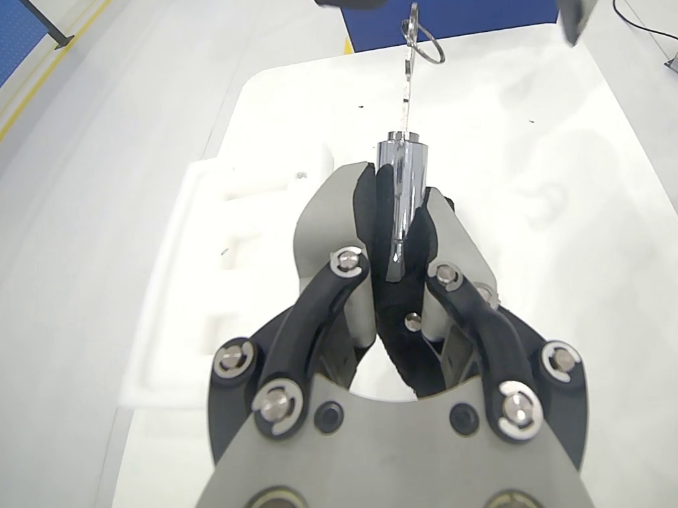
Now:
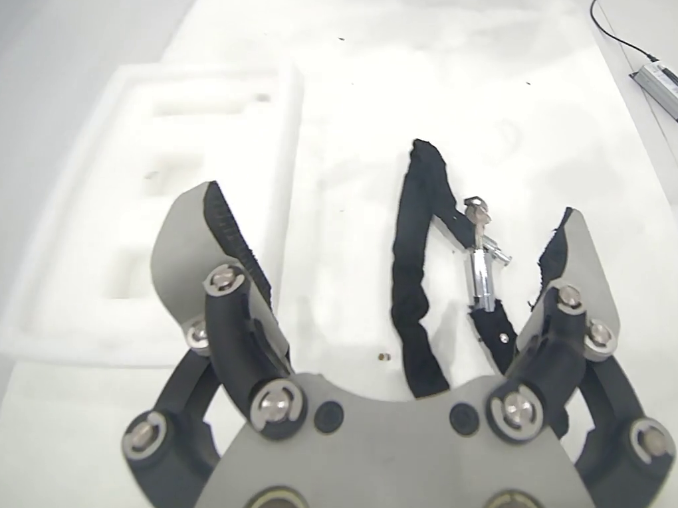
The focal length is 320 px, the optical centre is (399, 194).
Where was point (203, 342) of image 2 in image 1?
on the gripper
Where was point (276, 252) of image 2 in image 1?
hidden
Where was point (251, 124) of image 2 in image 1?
[294, 199]
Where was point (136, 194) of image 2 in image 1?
[214, 269]
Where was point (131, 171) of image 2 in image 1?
[209, 250]
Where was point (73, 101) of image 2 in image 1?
[149, 171]
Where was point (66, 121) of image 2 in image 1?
[145, 189]
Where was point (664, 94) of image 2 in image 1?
out of view
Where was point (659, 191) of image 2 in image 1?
[670, 212]
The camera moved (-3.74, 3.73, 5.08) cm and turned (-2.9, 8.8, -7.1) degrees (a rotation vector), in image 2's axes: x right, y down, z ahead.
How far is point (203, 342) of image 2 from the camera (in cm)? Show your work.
In image 1: it moves with the camera, so can't triangulate
Estimated depth ≈ 7.7 cm
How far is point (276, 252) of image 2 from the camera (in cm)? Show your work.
In image 1: hidden, so can't triangulate
Estimated depth ≈ 26.6 cm
